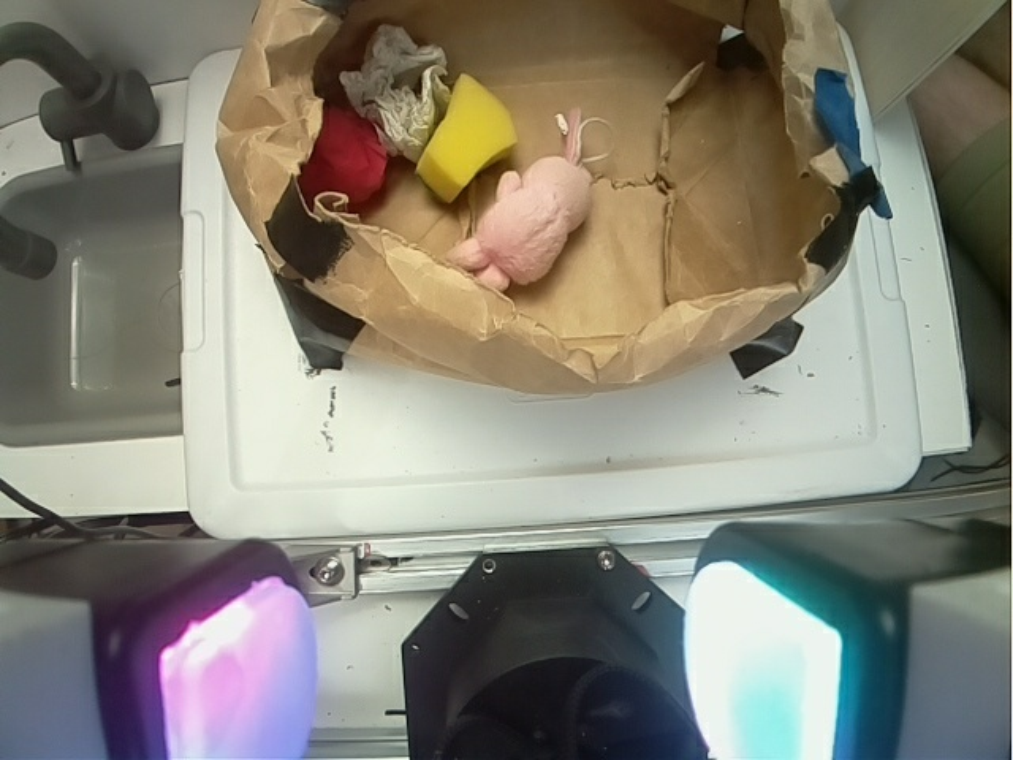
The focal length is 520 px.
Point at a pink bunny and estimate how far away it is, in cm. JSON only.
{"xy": [537, 222], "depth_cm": 24.0}
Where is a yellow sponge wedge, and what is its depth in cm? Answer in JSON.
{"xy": [462, 133], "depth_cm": 24.9}
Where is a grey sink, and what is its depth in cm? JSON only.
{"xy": [79, 317], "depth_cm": 33.7}
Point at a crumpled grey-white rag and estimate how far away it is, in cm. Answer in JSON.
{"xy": [398, 81], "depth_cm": 25.4}
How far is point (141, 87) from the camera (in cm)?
29.9
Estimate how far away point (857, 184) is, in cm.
15.9
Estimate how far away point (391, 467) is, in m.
0.28
